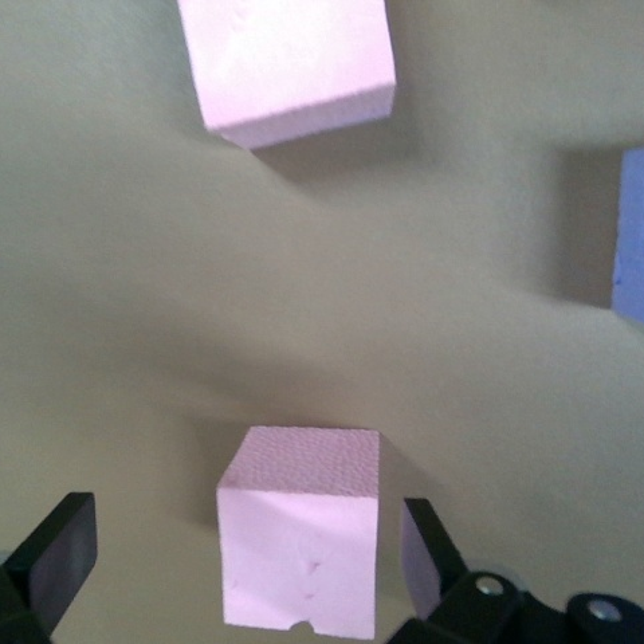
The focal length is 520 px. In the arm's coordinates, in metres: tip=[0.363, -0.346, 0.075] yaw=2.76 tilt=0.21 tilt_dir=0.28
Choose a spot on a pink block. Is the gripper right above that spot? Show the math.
Pink block: at (299, 486)
Going straight down, the gripper lands at: (269, 472)
Offset right in the image: about 0.012 m
Offset up in the image: about -0.003 m
Image right, in the arm's axes = (cos(yaw), sin(yaw)) = (cos(2.76), sin(2.76)) = (-0.928, 0.372)
Image up, in the arm's axes = (-sin(yaw), cos(yaw)) = (-0.372, -0.928)
Move = offset right * image right + offset up * image up = 0.012 * (-0.928, 0.372) + (-0.003) * (-0.372, -0.928) = (-0.010, 0.007) m
New position = tip + move = (0.363, -0.346) + (-0.010, 0.007) = (0.353, -0.339) m
Distance to move = sqrt((-0.010)^2 + 0.007^2) = 0.012 m
Lined up (within 0.02 m)? 0.012 < 0.02, so yes
